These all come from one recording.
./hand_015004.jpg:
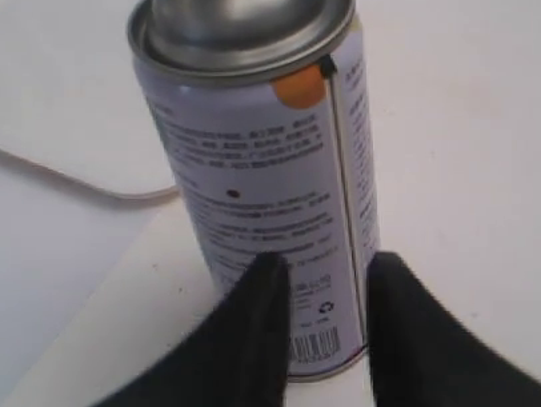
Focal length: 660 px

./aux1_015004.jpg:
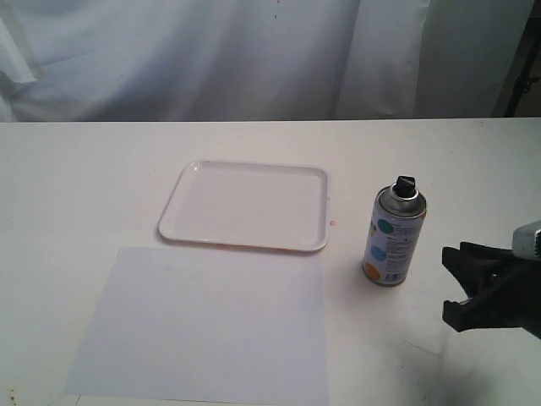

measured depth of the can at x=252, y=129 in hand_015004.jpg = 6.1 in
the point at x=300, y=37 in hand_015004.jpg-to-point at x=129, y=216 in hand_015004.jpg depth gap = 6.6 in
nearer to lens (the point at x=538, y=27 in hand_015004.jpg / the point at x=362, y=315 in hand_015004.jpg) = the point at x=362, y=315 in hand_015004.jpg
